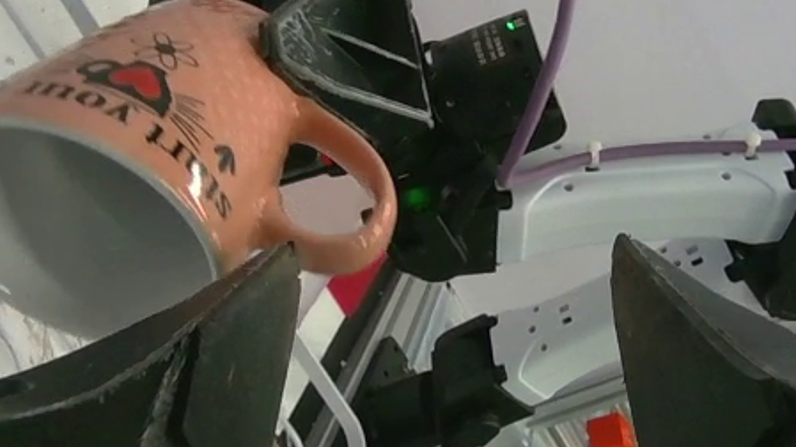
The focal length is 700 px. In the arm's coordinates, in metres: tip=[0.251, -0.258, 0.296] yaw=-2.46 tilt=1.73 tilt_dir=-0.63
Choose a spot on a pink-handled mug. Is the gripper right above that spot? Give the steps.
Pink-handled mug: at (105, 183)
Where the gripper would land: below the image
Offset right in the image ≈ -0.047 m
Offset up in the image ≈ 0.028 m
Image right, in the arm's axes = (cos(yaw), sin(yaw)) = (cos(-2.46), sin(-2.46)) = (-0.777, -0.630)
Image up, in the arm's axes = (-sin(yaw), cos(yaw)) = (0.630, -0.777)
Move = offset right · image right + offset up · image up = -0.047 · (-0.777, -0.630) + 0.028 · (0.630, -0.777) = (0.054, 0.008) m
Target = tip + move = (0.251, -0.258) + (0.054, 0.008) = (0.305, -0.250) m
Length of the move = √(0.054² + 0.008²) = 0.055 m
Lined up (within 0.02 m)? 0.055 ≥ 0.02, so no
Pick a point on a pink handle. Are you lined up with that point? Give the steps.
Pink handle: at (321, 252)
Where the gripper would land: below the image
Offset right in the image ≈ -0.010 m
Offset up in the image ≈ 0.010 m
Image right, in the arm's axes = (cos(yaw), sin(yaw)) = (cos(-2.46), sin(-2.46)) = (-0.777, -0.630)
Image up, in the arm's axes = (-sin(yaw), cos(yaw)) = (0.630, -0.777)
Move = offset right · image right + offset up · image up = -0.010 · (-0.777, -0.630) + 0.010 · (0.630, -0.777) = (0.014, -0.001) m
Target = tip + move = (0.251, -0.258) + (0.014, -0.001) = (0.265, -0.259) m
Length of the move = √(0.014² + (-0.001)²) = 0.014 m
Lined up (within 0.02 m)? 0.014 < 0.02, so yes
